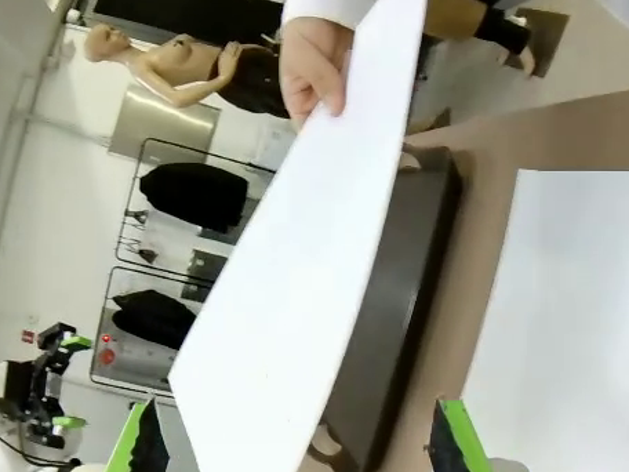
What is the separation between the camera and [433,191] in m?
0.551

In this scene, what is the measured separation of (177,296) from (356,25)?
13.579ft

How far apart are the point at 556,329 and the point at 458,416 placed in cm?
25.0

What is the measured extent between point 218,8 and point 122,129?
55.63 inches

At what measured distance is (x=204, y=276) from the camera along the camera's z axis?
426.1cm

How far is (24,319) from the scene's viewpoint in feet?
13.051

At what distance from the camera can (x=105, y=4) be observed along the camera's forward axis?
4.029 metres

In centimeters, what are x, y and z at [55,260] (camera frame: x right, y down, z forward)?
(-230.5, 19.6, 403.0)

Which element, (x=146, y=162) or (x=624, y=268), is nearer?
(x=624, y=268)

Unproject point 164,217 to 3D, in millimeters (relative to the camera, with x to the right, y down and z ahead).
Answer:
(-1287, -168, 4162)

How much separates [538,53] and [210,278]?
328.9 centimetres

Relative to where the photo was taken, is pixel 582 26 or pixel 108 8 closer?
pixel 582 26

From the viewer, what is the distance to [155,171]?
379.6cm

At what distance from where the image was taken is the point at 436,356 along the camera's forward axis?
46.6 centimetres

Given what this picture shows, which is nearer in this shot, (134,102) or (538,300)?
(538,300)

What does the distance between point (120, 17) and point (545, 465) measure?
4781 mm

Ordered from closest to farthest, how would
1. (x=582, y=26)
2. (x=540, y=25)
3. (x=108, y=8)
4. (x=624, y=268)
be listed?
1. (x=624, y=268)
2. (x=582, y=26)
3. (x=540, y=25)
4. (x=108, y=8)

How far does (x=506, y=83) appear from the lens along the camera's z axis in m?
1.926

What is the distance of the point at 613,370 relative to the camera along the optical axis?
0.267m

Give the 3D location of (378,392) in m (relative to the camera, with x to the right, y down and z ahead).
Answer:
(0.075, 0.179, 0.550)

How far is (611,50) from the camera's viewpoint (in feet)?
4.404

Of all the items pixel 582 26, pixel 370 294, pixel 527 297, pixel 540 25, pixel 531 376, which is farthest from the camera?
pixel 540 25

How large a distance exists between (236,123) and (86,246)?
67.59 inches
